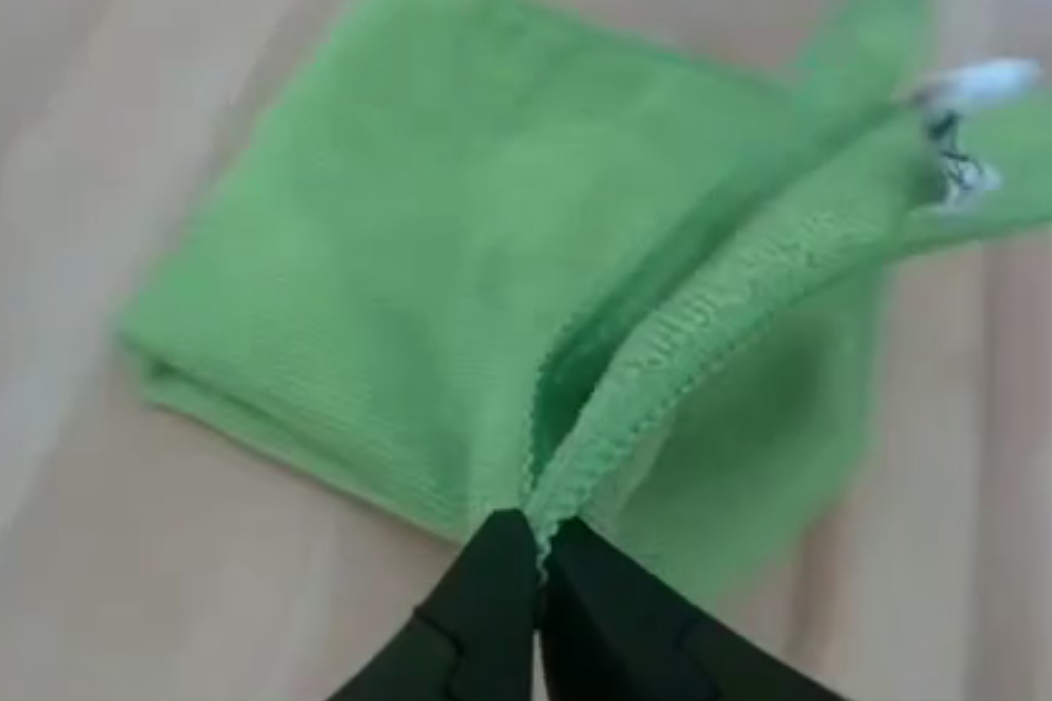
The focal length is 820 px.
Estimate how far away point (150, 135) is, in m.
0.23
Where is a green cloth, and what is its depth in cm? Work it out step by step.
Location: (512, 299)
Edge pixels: (342, 18), (859, 452)
Size in pixels = sqrt((859 - 342)**2 + (452 - 18)**2) = 675 px
Physical size ~ 19.6 cm
Distance from the camera = focal length * physical size / size in pixels = 820 * 19.6 / 675 = 23.8 cm
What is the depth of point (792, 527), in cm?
21.6
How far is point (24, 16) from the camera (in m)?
0.24
